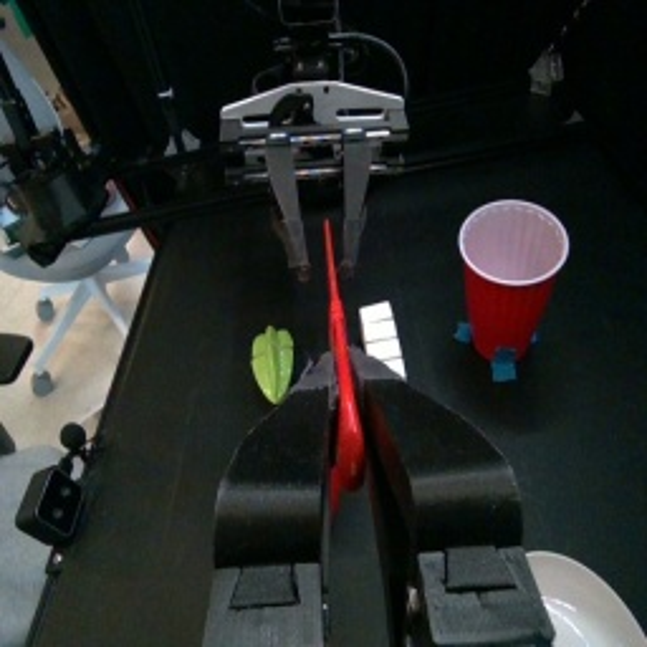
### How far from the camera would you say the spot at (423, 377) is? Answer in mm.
The camera is 458 mm from the spot at (423, 377).

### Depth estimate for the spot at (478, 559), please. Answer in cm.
That's 7.1 cm.

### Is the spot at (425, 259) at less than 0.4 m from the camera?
No.

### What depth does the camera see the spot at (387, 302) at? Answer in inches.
Depth: 21.0 in.

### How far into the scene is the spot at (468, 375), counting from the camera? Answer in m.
The depth is 0.450 m.

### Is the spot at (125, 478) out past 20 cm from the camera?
Yes.

